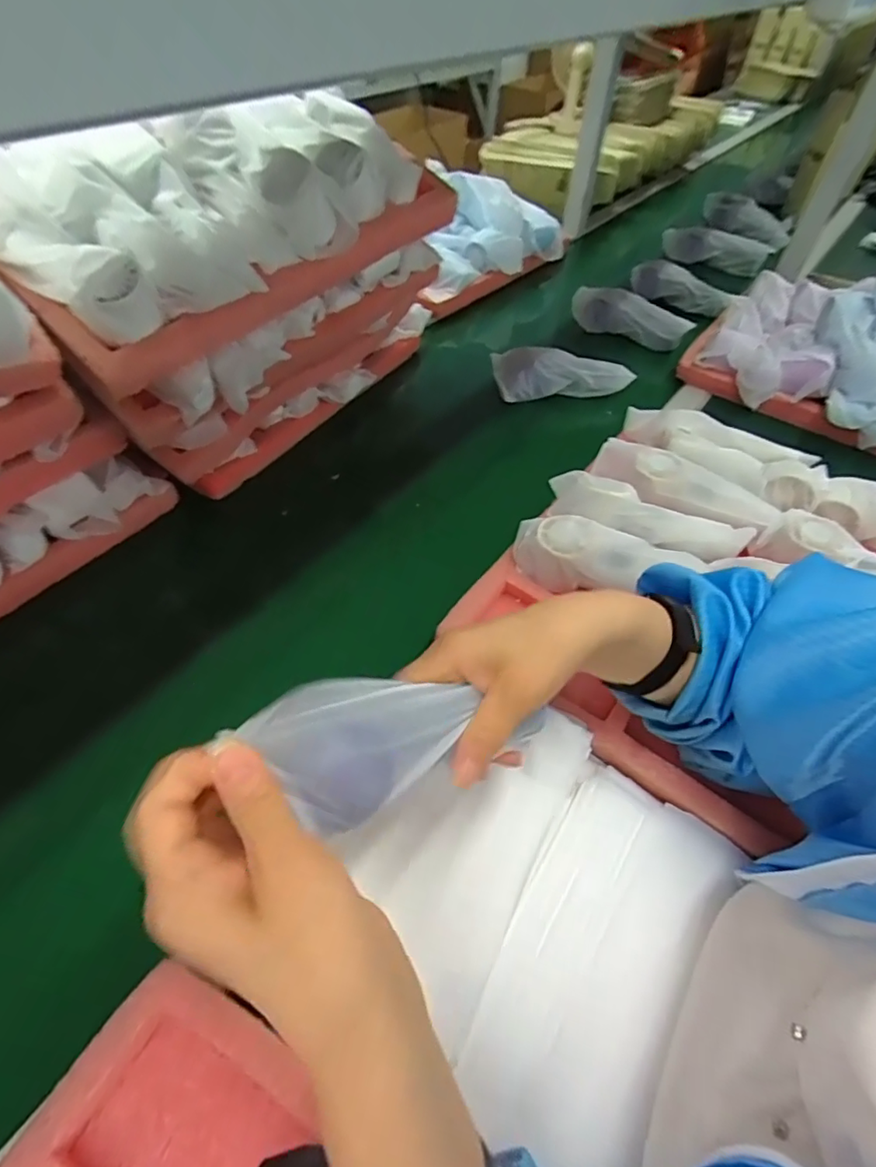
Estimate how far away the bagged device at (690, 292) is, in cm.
97.2
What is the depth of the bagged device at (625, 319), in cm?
87.4
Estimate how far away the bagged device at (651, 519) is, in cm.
52.3
